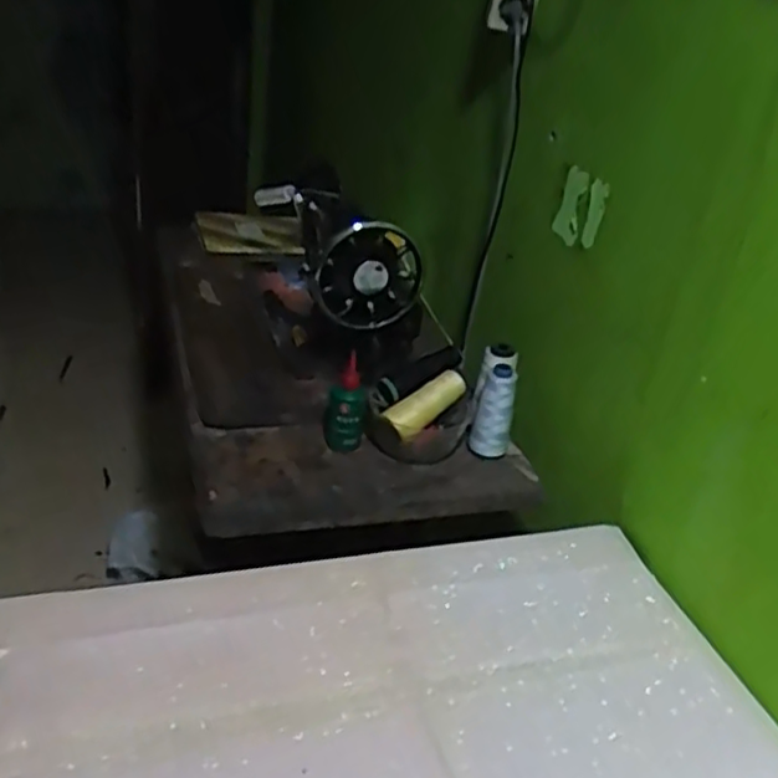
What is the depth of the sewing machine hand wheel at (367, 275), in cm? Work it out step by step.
Edge pixels: (313, 275), (422, 275)
Real size ≈ 13.1 cm
Size in the image = 422 - 313 = 109 px
Focal length ≈ 820 px
Distance = focal length * real size / size in the image = 820 * 13.1 / 109 = 98.6 cm
